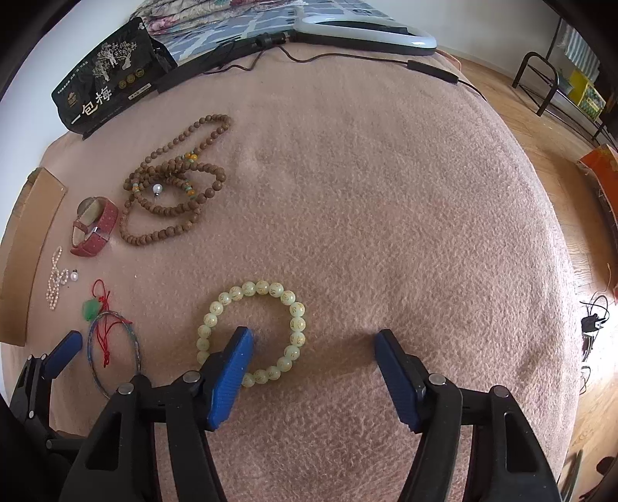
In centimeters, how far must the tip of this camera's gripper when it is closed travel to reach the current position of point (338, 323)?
1.9

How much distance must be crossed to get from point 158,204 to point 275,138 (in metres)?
0.105

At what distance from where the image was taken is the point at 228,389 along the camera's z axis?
0.079 meters

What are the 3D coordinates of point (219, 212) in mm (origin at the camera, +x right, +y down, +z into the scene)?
(-59, -37, 144)

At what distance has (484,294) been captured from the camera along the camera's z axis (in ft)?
0.381

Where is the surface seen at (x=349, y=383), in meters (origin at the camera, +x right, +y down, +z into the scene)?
(0.019, 0.058, 0.109)

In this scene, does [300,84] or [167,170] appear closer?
[167,170]

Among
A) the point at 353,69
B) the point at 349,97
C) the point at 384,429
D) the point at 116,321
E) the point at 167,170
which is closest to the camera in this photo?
the point at 384,429

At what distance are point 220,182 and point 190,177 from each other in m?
0.045

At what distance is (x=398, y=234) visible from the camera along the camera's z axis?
0.130 meters

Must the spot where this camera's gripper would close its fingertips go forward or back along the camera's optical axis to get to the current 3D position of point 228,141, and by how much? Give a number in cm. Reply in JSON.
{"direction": "forward", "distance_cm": 3.8}

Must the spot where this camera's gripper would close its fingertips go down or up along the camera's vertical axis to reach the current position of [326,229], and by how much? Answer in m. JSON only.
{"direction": "up", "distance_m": 0.059}

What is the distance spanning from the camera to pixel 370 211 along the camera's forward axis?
0.136 metres

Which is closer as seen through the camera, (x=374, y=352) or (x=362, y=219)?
(x=374, y=352)

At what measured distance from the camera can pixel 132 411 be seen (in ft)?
0.163

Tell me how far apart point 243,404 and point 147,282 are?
3.96 inches

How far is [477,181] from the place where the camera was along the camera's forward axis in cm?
14.0

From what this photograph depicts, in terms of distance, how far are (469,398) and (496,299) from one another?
3.34 inches

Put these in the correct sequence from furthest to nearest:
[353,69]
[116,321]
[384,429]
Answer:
[353,69] > [116,321] > [384,429]

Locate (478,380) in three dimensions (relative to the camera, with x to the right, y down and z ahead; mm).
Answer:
(97, 65, 101)

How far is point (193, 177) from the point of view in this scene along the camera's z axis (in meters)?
0.157

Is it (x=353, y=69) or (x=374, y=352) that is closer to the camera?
(x=374, y=352)

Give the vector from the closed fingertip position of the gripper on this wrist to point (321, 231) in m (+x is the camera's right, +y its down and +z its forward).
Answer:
(0.005, -0.058, 0.005)

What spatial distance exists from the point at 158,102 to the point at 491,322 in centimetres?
43.2

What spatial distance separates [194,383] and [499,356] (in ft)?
0.528

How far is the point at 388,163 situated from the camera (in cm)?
14.7

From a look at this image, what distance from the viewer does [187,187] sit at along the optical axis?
14.6 centimetres
